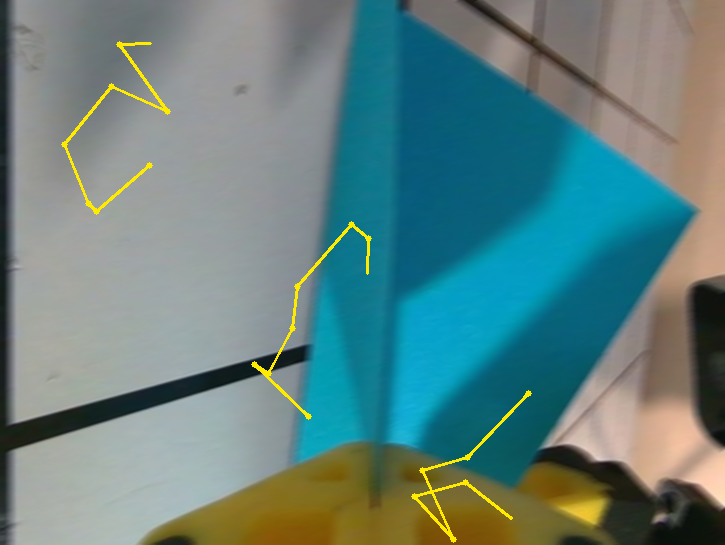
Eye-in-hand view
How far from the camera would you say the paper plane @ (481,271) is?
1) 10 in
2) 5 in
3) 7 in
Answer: 2
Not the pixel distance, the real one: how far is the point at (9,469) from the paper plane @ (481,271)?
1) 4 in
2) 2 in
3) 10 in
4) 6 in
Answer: 1
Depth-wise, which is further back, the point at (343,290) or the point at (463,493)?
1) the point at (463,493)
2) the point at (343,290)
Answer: 2
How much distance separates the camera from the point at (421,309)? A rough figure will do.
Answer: 5 in
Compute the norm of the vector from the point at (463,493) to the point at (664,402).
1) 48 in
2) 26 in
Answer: 2
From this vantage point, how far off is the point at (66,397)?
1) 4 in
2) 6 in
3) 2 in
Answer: 1
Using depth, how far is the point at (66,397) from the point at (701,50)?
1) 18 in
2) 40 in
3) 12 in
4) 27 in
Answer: 4
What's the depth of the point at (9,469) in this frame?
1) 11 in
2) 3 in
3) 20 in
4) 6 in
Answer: 2
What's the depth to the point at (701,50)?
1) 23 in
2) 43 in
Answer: 1
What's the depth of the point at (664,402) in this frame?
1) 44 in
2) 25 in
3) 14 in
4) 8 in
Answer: 2
